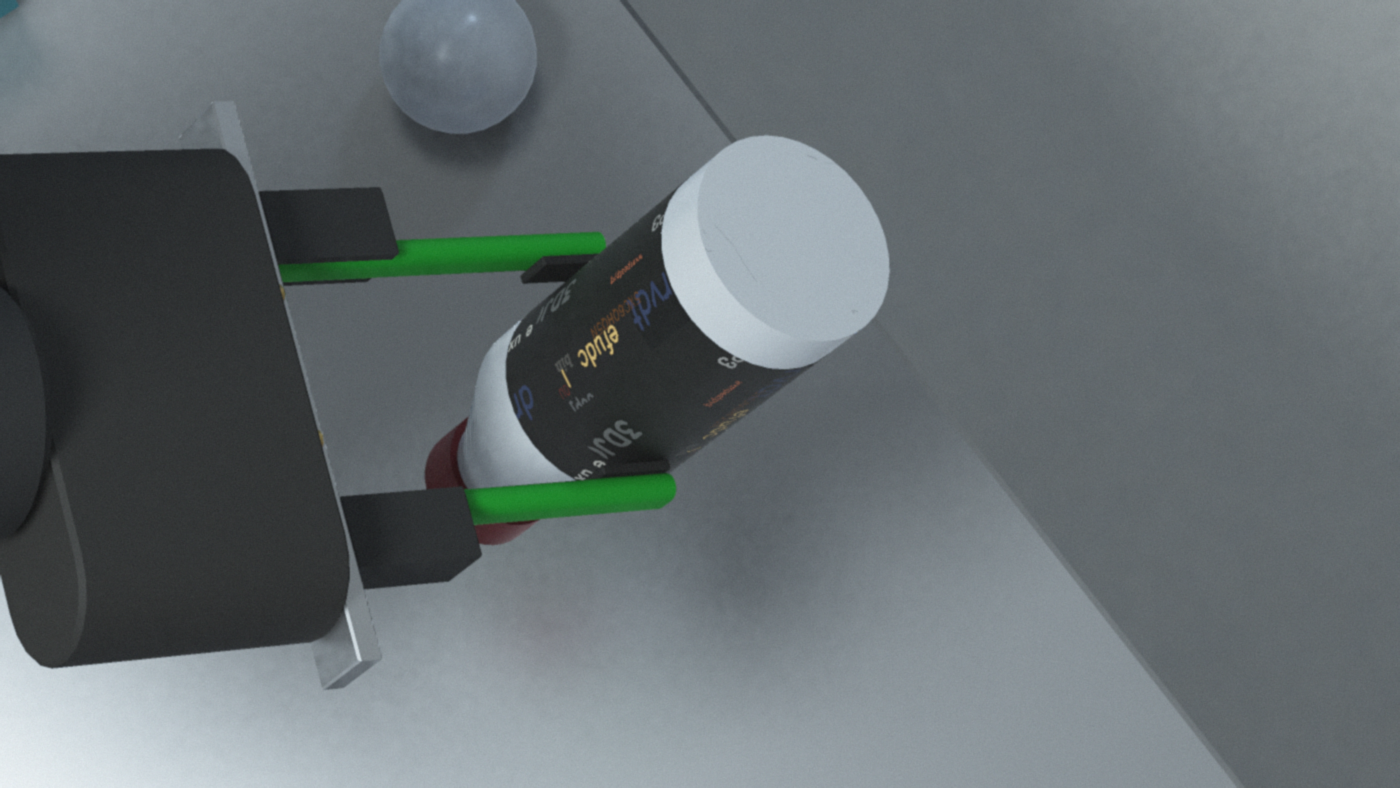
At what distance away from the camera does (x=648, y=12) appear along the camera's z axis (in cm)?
187.6

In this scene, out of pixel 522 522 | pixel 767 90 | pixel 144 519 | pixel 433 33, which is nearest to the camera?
pixel 144 519

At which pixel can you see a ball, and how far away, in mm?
(458,61), 1184 mm

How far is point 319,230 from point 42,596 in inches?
4.44

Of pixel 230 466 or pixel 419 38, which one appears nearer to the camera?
pixel 230 466

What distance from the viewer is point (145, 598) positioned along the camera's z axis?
0.90m

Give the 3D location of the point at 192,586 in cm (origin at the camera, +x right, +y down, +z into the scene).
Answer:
(-10.4, 4.0, 90.9)

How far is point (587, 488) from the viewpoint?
0.98 meters

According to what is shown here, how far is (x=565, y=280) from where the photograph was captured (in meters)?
1.02

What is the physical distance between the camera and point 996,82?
1.87 metres

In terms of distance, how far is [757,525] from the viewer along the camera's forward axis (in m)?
1.20

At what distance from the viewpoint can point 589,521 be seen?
1203mm

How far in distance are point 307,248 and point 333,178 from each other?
25.5 cm

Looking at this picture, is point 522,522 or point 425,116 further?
point 425,116

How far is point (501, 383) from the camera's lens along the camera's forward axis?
1011 millimetres

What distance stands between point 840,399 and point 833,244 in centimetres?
24.9

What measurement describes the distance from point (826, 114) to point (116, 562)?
0.99 meters

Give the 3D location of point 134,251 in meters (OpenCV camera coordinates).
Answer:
(-0.119, -0.030, 0.932)
